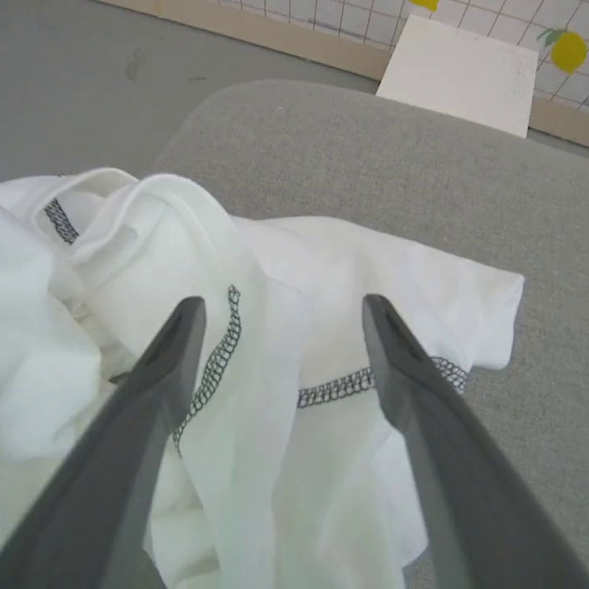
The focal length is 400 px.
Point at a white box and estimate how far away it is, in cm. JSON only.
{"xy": [457, 74], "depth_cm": 65.0}
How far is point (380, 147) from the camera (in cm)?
29.5
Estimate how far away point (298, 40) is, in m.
0.801
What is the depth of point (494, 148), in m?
0.297
